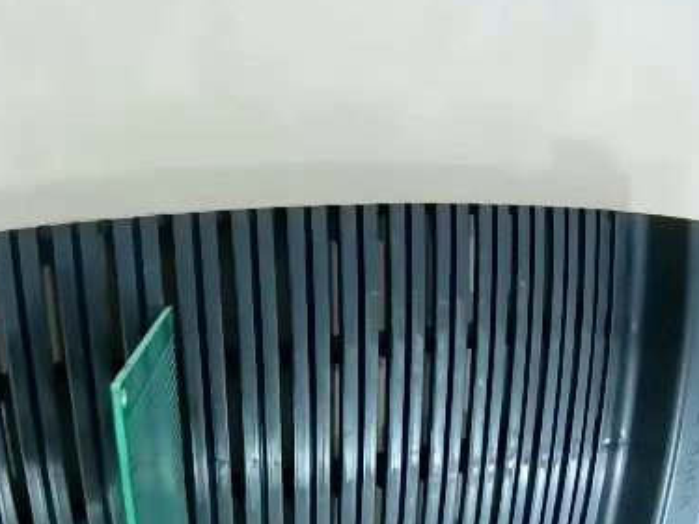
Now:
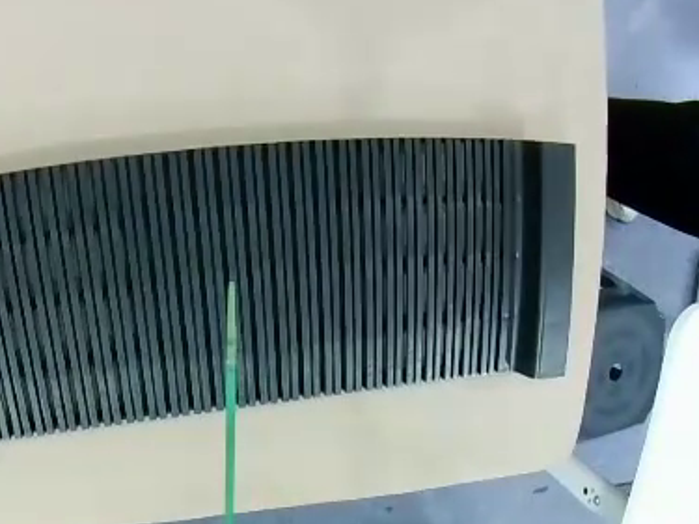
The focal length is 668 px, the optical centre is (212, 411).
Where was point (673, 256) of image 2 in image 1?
hidden
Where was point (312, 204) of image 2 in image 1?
[223, 353]
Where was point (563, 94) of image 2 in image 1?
[685, 126]
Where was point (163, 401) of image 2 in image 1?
out of view
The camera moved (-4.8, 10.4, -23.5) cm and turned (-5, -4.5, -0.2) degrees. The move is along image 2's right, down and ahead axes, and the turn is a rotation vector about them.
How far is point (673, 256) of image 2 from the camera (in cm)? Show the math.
Match in image 1: hidden, so can't triangulate
Depth ≈ 148.5 cm
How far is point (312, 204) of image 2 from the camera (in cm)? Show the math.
Match in image 1: (223, 353)
Lens distortion: too large to triangulate
Depth ≈ 42.2 cm
